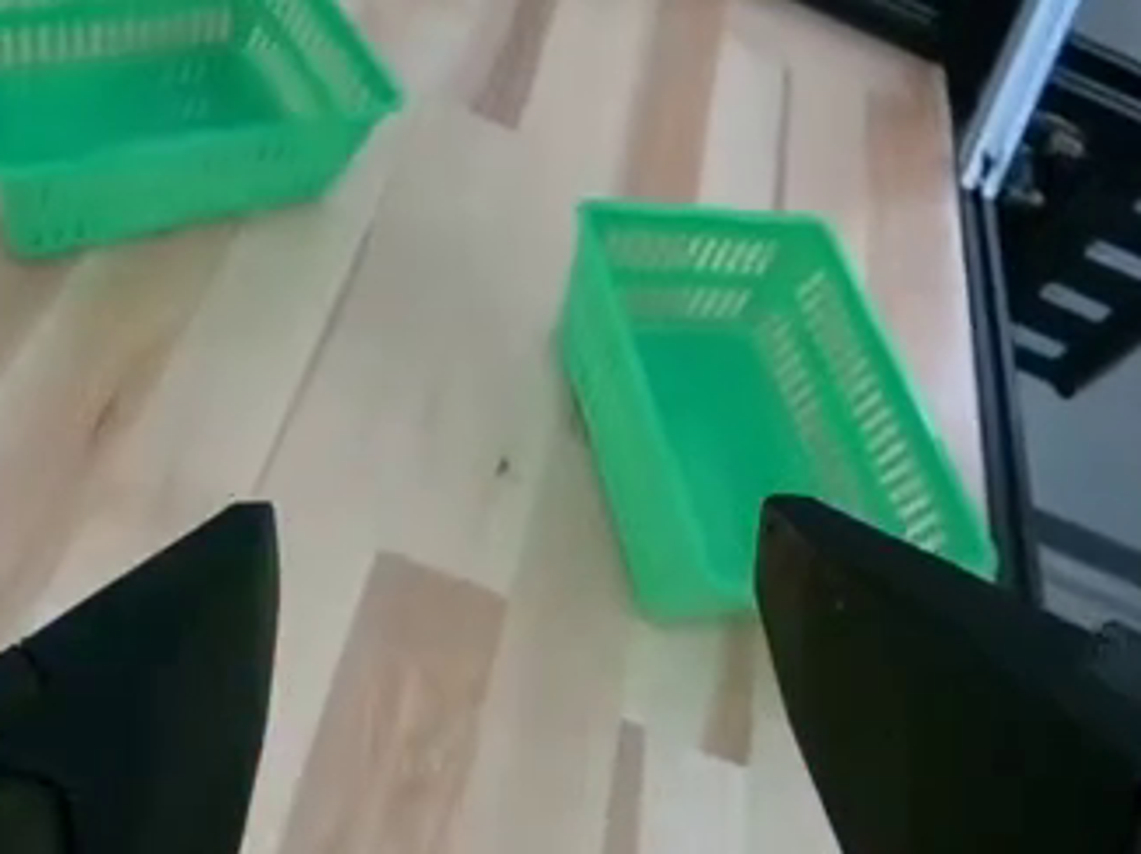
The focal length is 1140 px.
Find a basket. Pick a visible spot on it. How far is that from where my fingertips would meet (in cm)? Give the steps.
Where the fingertips would meet: at (519, 554), depth ≈ 11.0 cm
Basket: at (733, 365), depth ≈ 46.2 cm
Ahead = object depth - fingertip depth = 46.2 - 11.0 = 35.2 cm
Right of the fingertips ≈ 12.0 cm
Down from the fingertips ≈ -1.5 cm
Distance = √(ahead² + right² + down²) = √(35.2² + 12.0² + (-1.5)²) = 37.2 cm
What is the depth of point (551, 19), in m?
0.577
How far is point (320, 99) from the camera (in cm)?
44.3
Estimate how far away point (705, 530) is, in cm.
40.8
